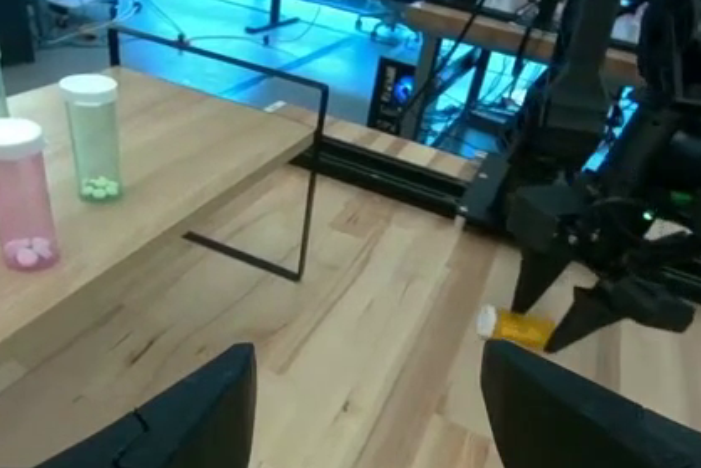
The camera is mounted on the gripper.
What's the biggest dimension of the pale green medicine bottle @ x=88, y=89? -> 0.07 m.
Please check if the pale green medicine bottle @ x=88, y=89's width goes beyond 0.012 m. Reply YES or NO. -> YES.
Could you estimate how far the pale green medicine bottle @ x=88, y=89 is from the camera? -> 0.27 m.
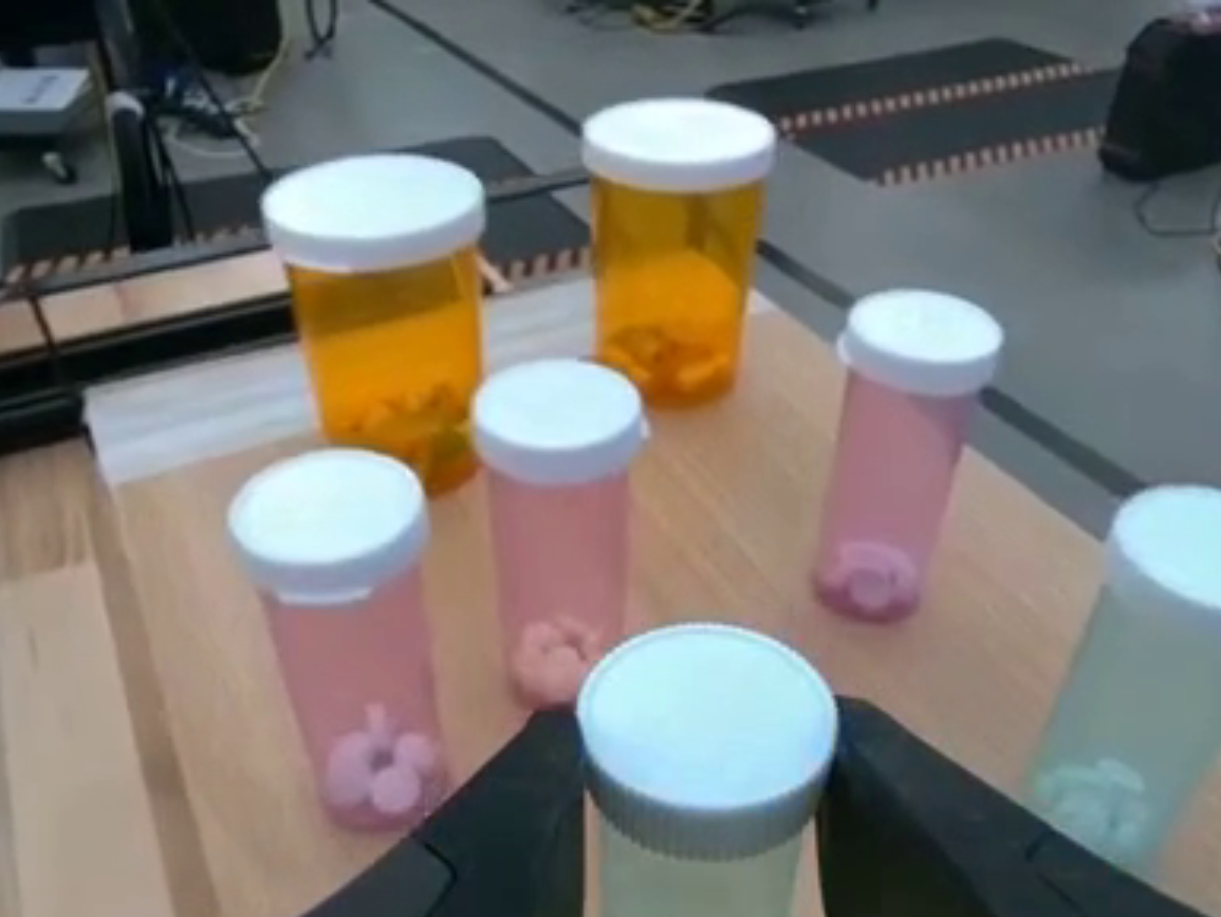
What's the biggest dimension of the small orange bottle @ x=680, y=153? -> 0.07 m.
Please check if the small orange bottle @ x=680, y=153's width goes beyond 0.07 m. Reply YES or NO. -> NO.
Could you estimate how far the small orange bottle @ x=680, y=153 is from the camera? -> 0.23 m.
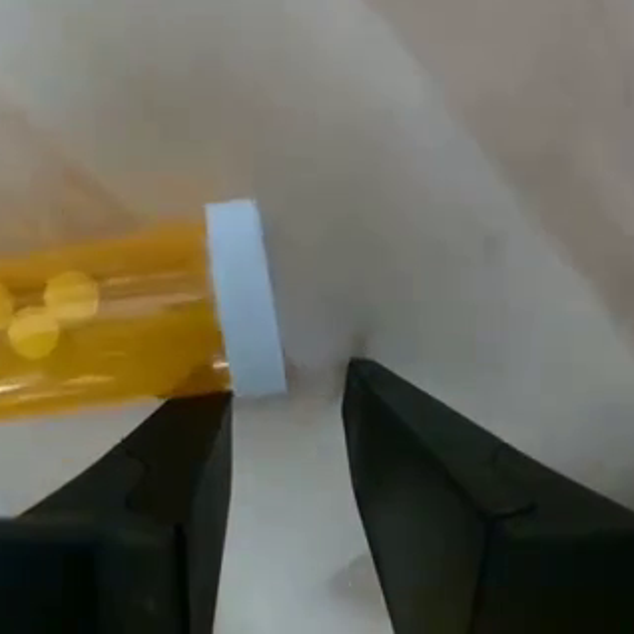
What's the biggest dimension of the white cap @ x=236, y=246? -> 0.03 m.
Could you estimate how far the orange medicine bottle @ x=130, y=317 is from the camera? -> 0.09 m.
